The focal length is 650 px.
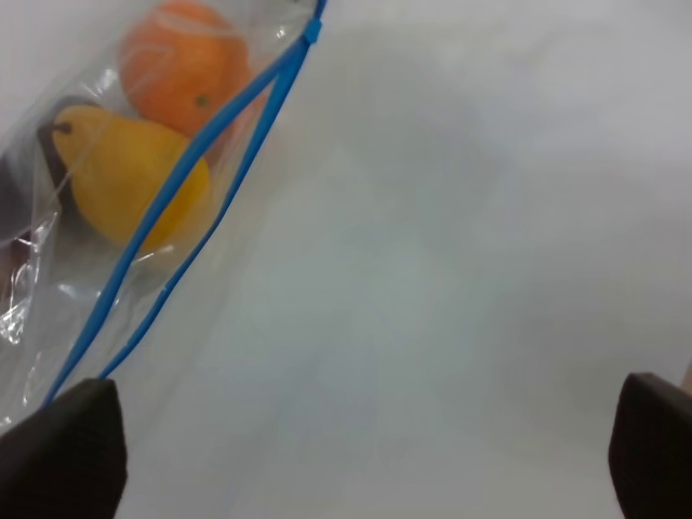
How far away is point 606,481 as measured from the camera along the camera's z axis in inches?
4.23

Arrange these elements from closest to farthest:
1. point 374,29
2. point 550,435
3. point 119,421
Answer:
1. point 119,421
2. point 550,435
3. point 374,29

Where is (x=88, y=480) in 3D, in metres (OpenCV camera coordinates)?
(-0.038, 0.031, 0.096)

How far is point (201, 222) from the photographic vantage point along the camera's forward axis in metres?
0.38

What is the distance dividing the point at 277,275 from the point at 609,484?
27.3 centimetres

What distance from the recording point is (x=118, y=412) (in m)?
0.10

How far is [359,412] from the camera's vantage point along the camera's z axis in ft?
1.07

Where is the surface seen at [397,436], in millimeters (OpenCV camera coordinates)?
(22, 84, 319)

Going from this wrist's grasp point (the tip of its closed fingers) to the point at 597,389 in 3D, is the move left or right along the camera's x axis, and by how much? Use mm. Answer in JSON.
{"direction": "right", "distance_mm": 38}

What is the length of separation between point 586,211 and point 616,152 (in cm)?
4.3

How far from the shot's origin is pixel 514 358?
0.33 meters

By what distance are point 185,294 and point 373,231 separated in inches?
4.40

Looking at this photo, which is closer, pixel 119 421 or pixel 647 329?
pixel 119 421

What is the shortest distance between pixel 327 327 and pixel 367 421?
0.05 m

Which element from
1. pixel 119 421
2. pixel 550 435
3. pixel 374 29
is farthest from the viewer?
pixel 374 29

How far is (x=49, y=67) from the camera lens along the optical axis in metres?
0.50

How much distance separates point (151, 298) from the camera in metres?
0.37

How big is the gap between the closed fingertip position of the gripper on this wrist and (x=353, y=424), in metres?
0.21

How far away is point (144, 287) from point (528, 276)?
21.3cm

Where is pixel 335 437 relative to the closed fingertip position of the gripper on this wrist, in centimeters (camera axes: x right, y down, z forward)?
(-1.1, 5.5, 19.8)

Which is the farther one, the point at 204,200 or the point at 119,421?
the point at 204,200

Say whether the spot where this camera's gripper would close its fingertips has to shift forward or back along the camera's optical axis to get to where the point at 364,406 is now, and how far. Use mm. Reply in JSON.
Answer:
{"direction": "forward", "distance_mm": 203}

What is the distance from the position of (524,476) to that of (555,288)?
0.10m

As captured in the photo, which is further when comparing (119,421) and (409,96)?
(409,96)

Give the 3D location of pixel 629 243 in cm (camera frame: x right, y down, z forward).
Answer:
(14.8, -1.1, 35.2)

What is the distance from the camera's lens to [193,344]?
35.1 cm

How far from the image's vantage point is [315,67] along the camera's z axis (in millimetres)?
439
